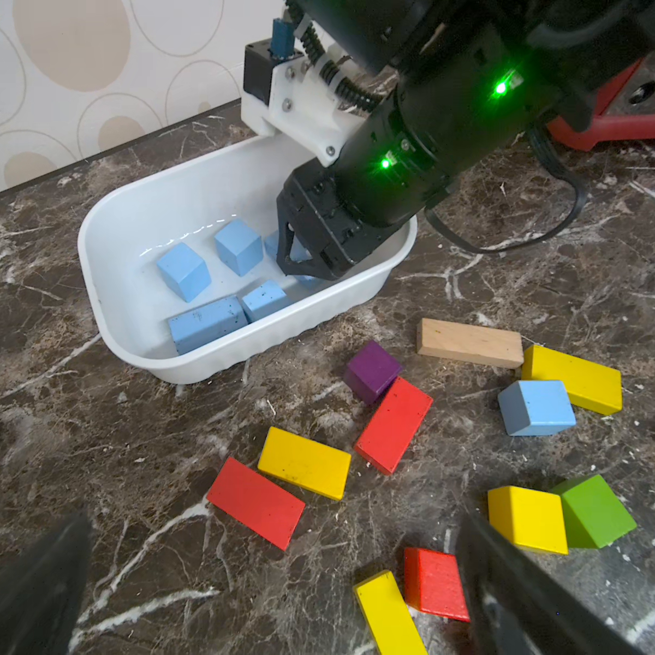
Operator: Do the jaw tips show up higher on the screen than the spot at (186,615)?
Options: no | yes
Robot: yes
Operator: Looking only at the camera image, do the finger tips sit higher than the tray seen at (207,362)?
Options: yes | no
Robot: no
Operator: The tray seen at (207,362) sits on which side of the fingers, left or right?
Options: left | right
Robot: left
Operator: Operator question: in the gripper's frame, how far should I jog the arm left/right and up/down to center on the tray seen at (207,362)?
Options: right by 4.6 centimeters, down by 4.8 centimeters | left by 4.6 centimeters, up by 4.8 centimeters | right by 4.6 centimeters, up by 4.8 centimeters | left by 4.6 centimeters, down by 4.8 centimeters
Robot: left by 4.6 centimeters, down by 4.8 centimeters
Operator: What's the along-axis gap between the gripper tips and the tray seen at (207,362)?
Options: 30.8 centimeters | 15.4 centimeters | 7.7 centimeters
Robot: 15.4 centimeters
